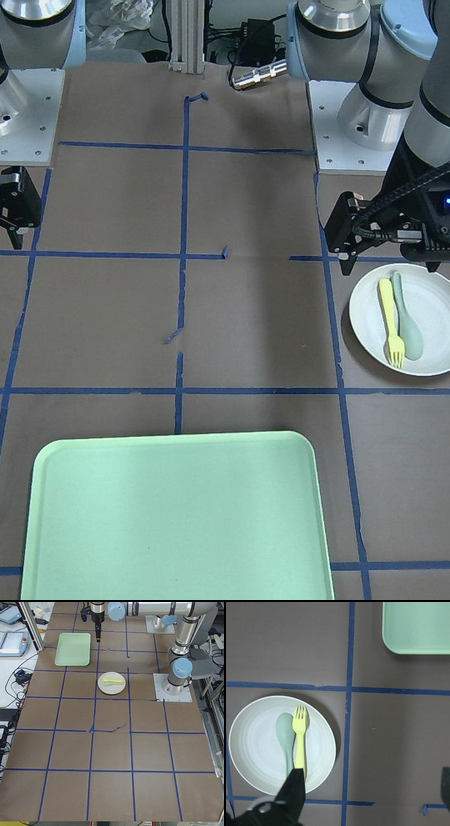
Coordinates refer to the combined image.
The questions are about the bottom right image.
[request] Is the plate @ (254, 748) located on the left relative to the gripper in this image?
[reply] yes
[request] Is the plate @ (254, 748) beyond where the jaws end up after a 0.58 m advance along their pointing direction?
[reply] no
